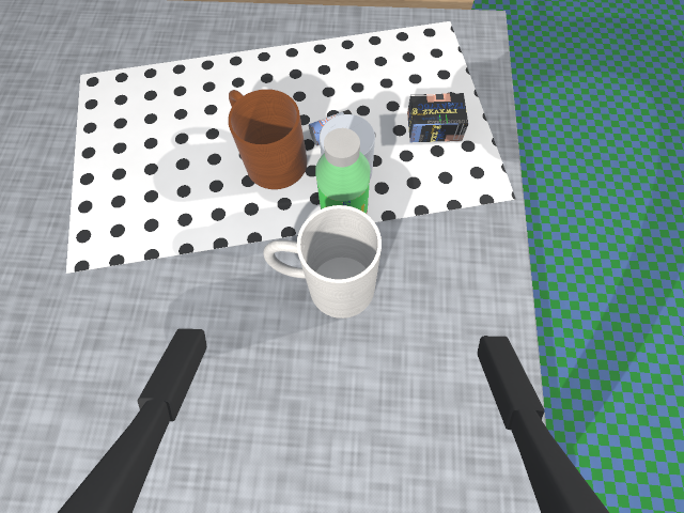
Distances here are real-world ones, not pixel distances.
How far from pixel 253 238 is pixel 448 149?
0.813 ft

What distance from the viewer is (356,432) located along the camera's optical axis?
395 millimetres

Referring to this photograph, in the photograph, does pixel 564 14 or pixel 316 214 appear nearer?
pixel 316 214

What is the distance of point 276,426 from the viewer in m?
0.398

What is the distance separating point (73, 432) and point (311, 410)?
22.1 cm

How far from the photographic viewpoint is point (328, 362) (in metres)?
0.419

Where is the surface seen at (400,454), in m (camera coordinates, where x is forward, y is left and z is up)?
(0.387, -0.052, -0.178)

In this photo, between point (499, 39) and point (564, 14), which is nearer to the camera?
point (499, 39)

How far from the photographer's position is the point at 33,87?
1.827 ft

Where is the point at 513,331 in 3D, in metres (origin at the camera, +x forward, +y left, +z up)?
(0.426, -0.169, -0.074)

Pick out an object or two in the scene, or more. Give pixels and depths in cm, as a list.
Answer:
- box [437, 118]: 48.5 cm
- mug [335, 255]: 44.9 cm
- bottle [343, 171]: 36.8 cm

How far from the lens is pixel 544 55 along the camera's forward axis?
143.0 centimetres

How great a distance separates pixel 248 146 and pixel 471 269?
0.849ft

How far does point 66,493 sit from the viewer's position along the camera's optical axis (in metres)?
0.381

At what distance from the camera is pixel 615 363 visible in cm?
105.6

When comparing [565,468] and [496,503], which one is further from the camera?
[496,503]

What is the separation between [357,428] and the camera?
0.396 m

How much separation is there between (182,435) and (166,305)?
0.421ft
